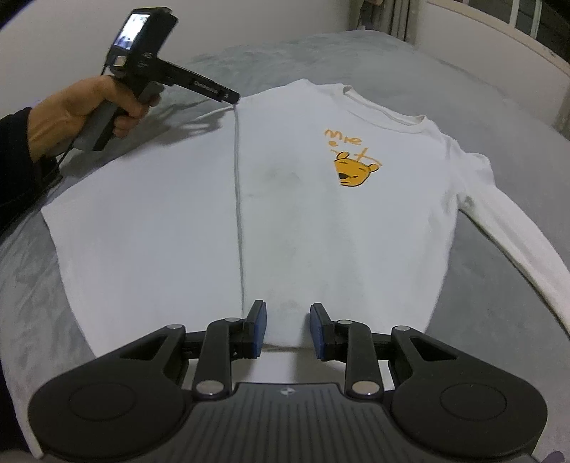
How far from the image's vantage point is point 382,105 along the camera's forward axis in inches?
15.81

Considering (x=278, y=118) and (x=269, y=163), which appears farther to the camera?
(x=278, y=118)

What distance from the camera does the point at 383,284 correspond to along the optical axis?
18.1 cm

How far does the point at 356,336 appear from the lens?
0.087 m

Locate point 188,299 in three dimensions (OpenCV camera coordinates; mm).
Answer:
(-68, 36, 173)

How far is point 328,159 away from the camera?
0.267 m

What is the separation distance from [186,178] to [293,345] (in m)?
0.191

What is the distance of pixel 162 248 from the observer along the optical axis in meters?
0.197

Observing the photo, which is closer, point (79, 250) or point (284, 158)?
point (79, 250)

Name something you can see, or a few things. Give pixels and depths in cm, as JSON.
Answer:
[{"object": "grey bed", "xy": [480, 89], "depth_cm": 66.9}, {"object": "white long-sleeved sweater", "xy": [320, 221], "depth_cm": 21.7}]

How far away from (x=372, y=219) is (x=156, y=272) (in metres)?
0.182

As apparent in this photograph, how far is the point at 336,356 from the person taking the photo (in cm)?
9.7

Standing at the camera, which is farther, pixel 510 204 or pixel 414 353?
pixel 510 204

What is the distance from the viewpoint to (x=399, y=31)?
5.122 ft

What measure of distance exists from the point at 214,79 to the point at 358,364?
1.787 feet

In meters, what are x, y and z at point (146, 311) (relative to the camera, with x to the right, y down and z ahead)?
(-0.098, 0.045, 0.163)

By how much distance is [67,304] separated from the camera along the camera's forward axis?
15.5cm

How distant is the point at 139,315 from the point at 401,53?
1.209 meters
